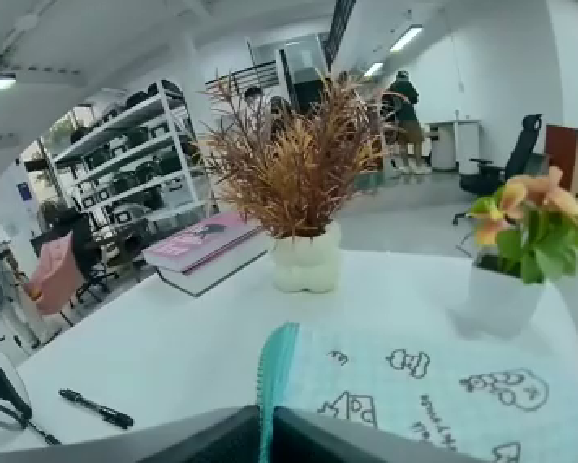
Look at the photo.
[INFO] camera range to the pouch at (442, 392): 14 centimetres
[INFO] further back: the surface at (242, 299) or the surface at (455, 187): the surface at (455, 187)
[INFO] camera distance the surface at (85, 242) minus the surface at (263, 200): 208 centimetres
[INFO] camera-to-surface at (112, 328) distance: 33 centimetres
[INFO] real distance the surface at (263, 200) to the pouch at (442, 392): 24 centimetres
